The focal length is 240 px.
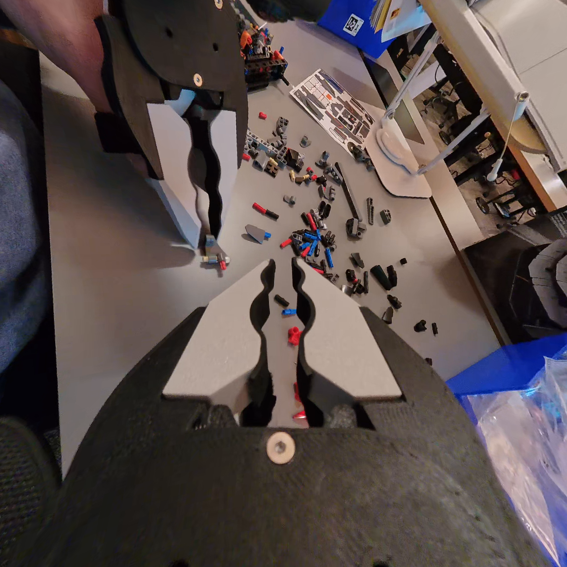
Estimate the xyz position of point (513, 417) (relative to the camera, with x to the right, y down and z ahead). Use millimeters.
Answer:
(220, 128, 227)

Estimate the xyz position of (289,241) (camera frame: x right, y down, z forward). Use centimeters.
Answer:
(0.7, -4.7, 26.6)

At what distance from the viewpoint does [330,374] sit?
0.226ft

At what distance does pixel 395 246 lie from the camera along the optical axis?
37.1cm

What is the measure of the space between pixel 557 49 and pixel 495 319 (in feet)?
1.283

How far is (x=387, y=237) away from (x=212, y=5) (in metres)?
0.320

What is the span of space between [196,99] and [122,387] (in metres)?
0.189

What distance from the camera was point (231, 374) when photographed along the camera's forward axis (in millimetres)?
68

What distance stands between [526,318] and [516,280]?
0.224 feet

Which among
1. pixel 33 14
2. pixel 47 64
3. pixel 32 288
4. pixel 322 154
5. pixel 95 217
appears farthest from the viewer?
pixel 322 154

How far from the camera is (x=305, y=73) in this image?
0.421 m

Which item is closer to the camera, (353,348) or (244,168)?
(353,348)

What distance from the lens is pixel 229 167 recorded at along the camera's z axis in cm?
19.1

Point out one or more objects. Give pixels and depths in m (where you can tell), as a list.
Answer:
- table [136, 307]: 0.177 m
- printed sheet [334, 113]: 0.419 m
- partly built model [264, 58]: 0.325 m
- blue box [506, 368]
- assembly [213, 250]: 0.218 m

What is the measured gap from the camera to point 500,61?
29.6 cm

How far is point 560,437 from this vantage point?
8.48 inches

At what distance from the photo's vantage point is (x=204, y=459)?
0.048m

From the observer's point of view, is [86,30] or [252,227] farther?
[252,227]
